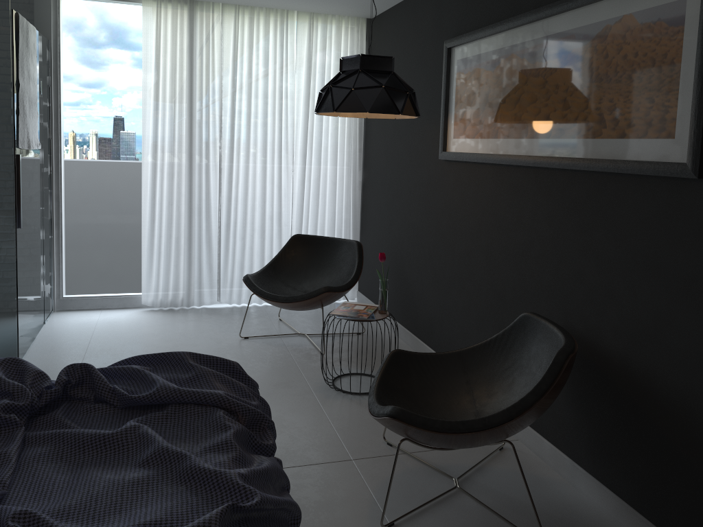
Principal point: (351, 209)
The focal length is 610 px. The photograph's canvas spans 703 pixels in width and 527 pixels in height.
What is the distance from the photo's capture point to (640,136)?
222 cm

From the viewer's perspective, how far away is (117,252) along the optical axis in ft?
16.3

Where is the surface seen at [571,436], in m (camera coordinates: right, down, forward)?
(0.94, 0.97, 2.59)

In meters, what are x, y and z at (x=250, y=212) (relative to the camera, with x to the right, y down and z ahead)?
(-0.85, 0.03, 5.12)

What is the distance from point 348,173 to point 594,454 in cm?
330

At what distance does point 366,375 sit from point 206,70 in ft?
8.91

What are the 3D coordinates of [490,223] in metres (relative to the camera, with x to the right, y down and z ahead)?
(0.75, 0.07, 3.25)

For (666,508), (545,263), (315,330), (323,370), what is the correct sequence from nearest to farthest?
(666,508), (545,263), (323,370), (315,330)

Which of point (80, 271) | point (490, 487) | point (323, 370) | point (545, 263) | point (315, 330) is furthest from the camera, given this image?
point (80, 271)

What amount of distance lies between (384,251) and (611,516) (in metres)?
2.72

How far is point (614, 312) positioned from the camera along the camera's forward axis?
2.35 metres

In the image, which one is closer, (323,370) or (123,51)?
(323,370)

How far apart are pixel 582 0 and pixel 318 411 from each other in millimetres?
2333

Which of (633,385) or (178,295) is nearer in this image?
(633,385)

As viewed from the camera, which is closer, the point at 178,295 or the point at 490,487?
the point at 490,487

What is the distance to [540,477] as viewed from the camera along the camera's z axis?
8.61 ft

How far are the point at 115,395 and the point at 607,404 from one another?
182 centimetres

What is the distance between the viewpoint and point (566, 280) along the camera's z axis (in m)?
2.63

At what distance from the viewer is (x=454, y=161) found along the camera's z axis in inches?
144

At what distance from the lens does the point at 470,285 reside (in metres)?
3.46

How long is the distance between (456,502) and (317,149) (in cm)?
335

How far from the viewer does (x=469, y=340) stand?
347cm

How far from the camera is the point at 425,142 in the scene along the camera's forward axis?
4.07m
